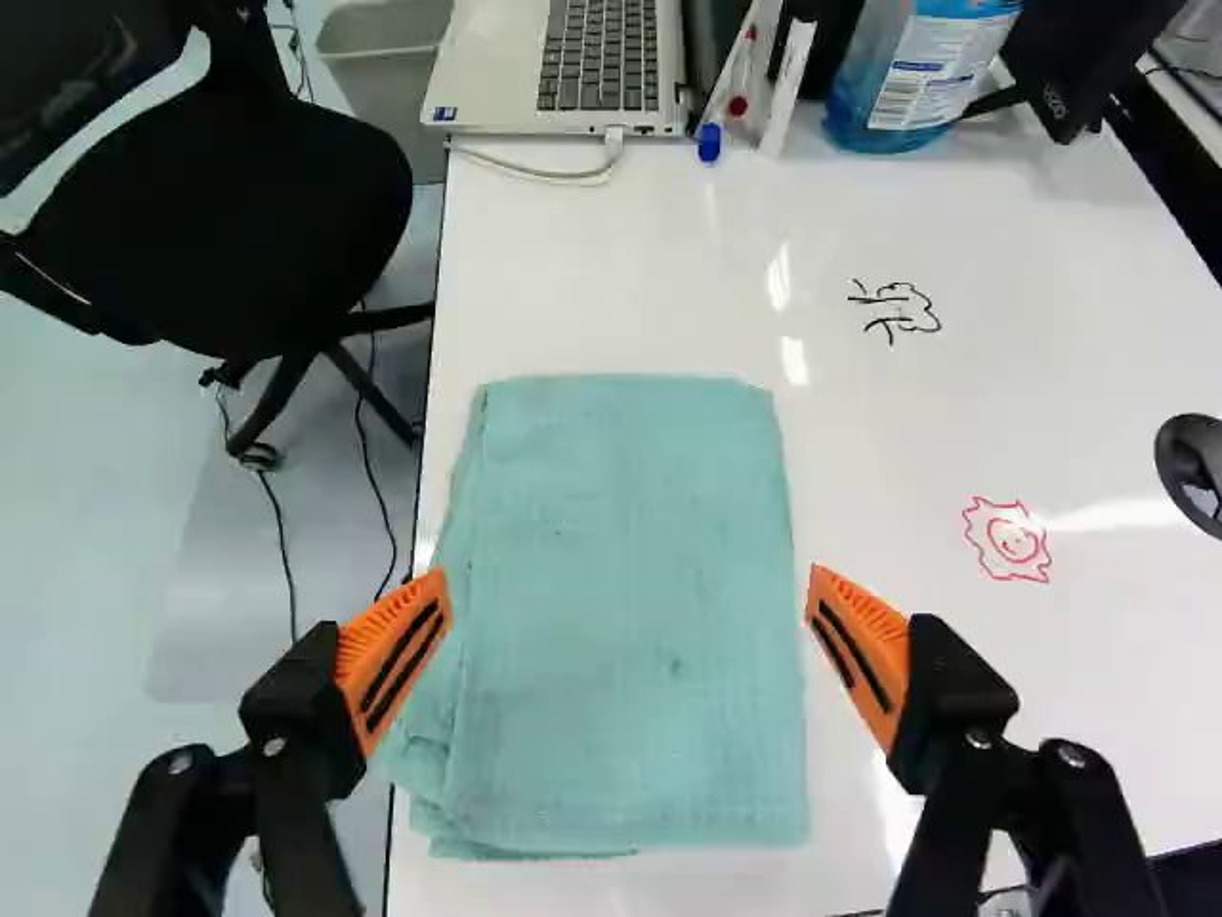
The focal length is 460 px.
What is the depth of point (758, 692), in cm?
22.0
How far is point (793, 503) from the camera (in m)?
0.269
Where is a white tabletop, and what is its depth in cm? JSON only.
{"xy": [631, 277], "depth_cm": 33.1}
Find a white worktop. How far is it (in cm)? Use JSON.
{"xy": [877, 461], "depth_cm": 28.0}
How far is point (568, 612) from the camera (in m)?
0.232
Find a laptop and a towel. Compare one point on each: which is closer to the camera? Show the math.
Laptop: pixel (543, 85), depth ≈ 38.8 cm
Towel: pixel (638, 591), depth ≈ 23.6 cm
Comparison: 23.6 < 38.8
Closer: towel
